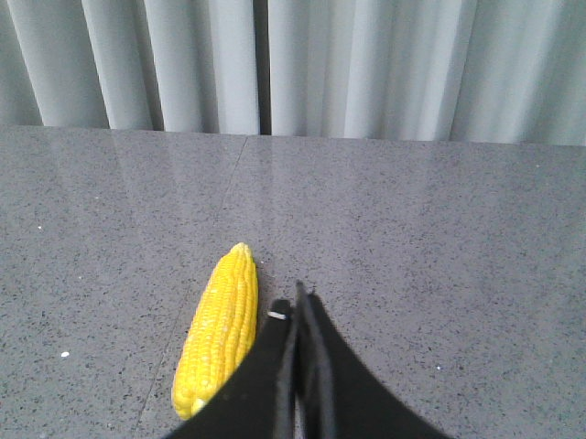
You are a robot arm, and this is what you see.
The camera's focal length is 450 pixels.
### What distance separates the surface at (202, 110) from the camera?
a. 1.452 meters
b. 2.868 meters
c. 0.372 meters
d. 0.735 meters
d. 0.735 meters

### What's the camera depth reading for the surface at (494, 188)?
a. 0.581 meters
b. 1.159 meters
a. 0.581 meters

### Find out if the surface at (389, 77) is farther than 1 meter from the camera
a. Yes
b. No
b. No

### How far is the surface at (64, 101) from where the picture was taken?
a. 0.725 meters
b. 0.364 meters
a. 0.725 meters

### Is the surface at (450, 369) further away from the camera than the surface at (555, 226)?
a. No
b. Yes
a. No

